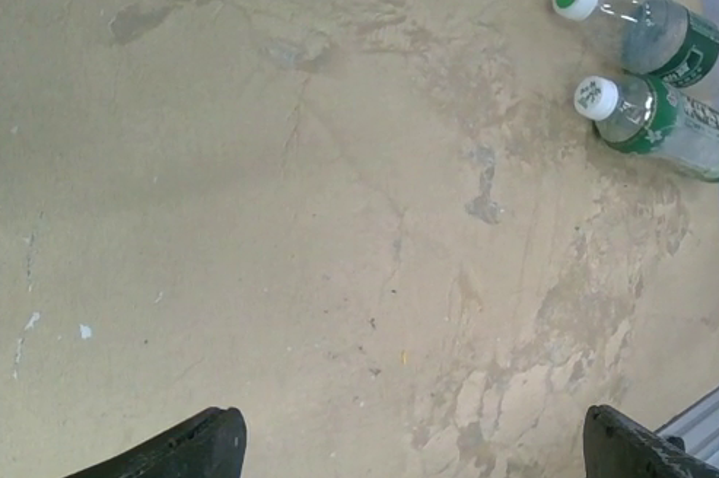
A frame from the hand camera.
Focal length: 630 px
How far to the side of the end effector does the bottle at x=651, y=120 lie (centimetres)? Positive means right.
17.0
How far in front of the end effector tip, along its axis, is the bottle at x=651, y=120 (centimetres)?
35.9
